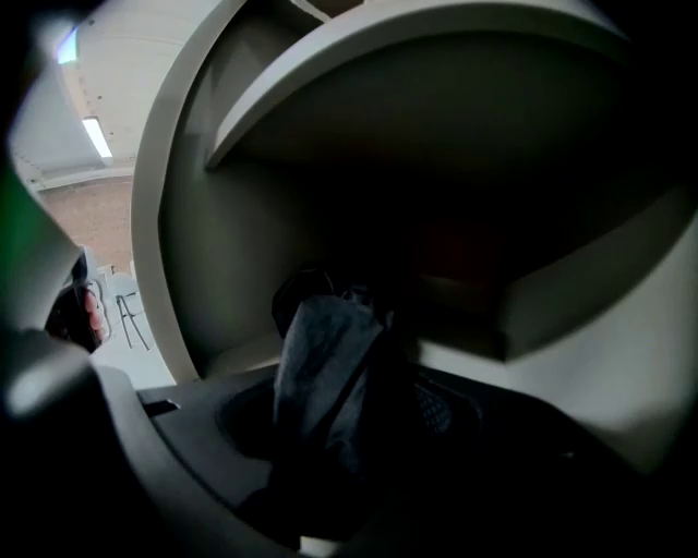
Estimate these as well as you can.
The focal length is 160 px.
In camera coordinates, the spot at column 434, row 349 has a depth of 0.197 m.
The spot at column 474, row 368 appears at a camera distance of 0.163 m.
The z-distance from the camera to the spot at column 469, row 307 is 0.307 m.
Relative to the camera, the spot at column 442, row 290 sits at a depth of 0.336 m.
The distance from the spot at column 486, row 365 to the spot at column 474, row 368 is 0.016 m.
